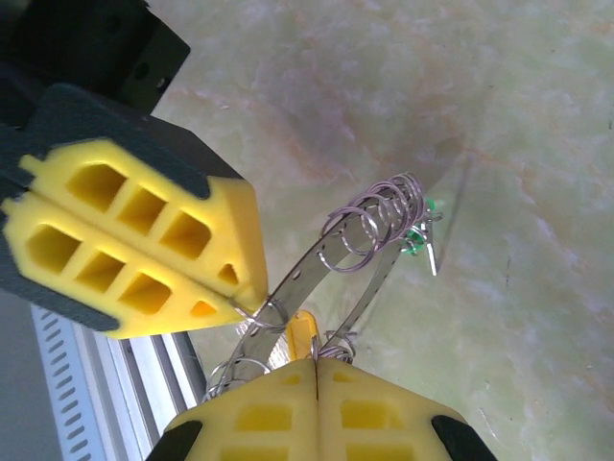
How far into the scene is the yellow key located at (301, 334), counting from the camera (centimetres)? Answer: 26.2
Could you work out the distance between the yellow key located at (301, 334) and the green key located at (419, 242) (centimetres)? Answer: 10.3
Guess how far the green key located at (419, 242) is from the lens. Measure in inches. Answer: 9.8
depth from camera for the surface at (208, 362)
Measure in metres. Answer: 0.283
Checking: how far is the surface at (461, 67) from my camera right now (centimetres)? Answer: 28.1
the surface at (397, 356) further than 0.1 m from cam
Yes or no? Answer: yes
